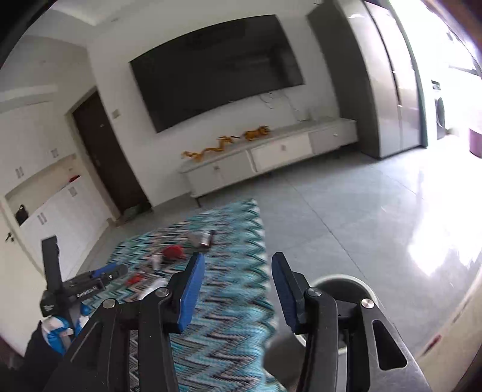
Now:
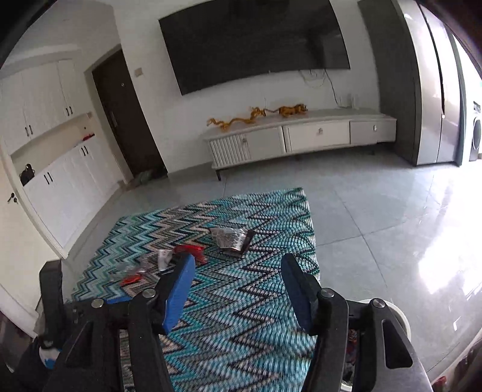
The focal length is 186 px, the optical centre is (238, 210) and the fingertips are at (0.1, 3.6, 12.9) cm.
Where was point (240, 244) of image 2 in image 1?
[207, 240]
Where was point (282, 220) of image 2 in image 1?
[237, 222]
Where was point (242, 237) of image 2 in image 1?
[208, 235]
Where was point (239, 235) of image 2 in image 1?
[206, 234]
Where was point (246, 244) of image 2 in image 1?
[211, 240]
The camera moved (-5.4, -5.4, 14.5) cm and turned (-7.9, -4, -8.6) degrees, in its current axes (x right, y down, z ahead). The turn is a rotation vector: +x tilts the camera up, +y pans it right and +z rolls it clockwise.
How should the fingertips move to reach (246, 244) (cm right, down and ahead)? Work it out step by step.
In image 1: (211, 240)
Lens distortion: small
With the camera's turn undone = (211, 240) rotated by (7.9, 4, 8.6) degrees = (222, 211)
Disparity in y = 211 - 244 = -33 px
Pixels from centre = 211 - 210 = 1 px
Depth = (focal length × move down - pixels from centre × move ahead) / disparity = (186 × (-5.4) - 1 × 14.5) / (-33) = (-1004.4 - 14.5) / (-33) = -1018.9 / (-33) = 30.9 cm
Right of the camera ≈ 1.5 cm
Down from the camera ≈ 5.8 cm
From the fingertips = (right, down, depth) - fingertips = (1.5, 5.8, 30.9) - (0.1, 3.6, 12.9) = (1.4, 2.2, 18.0) cm
Is that point where the fingertips would close? no
